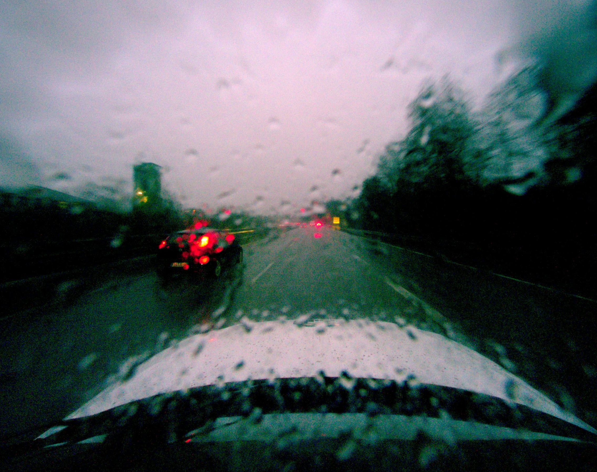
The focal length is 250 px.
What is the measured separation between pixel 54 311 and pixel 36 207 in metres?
24.6

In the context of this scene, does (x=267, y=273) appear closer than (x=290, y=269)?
Yes

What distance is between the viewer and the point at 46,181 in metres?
21.8

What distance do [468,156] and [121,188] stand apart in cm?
3246

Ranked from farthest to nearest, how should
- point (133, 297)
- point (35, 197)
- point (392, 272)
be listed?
point (35, 197) > point (392, 272) > point (133, 297)

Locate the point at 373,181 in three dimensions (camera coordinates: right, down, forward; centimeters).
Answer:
(1245, -882, 4036)

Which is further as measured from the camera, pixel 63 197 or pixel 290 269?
pixel 63 197

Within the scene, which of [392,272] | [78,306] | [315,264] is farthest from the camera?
[315,264]

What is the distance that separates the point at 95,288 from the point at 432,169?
66.4ft

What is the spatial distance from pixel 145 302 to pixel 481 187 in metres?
21.2

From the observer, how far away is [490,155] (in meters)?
17.0

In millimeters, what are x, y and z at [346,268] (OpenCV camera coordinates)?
(1695, 1108, 8802)

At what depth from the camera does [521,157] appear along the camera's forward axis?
16.4 metres

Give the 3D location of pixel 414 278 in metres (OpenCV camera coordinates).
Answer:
(3.30, 1.19, 7.02)

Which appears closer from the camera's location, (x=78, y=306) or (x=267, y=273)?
(x=78, y=306)

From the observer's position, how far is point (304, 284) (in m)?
6.58

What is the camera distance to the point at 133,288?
5.54m

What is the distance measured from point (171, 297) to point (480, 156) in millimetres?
20894

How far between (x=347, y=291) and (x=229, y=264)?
173 inches

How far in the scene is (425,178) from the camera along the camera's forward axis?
816 inches

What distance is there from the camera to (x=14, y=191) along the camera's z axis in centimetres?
1951

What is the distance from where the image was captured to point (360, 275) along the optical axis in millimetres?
7542

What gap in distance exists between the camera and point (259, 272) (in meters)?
8.30
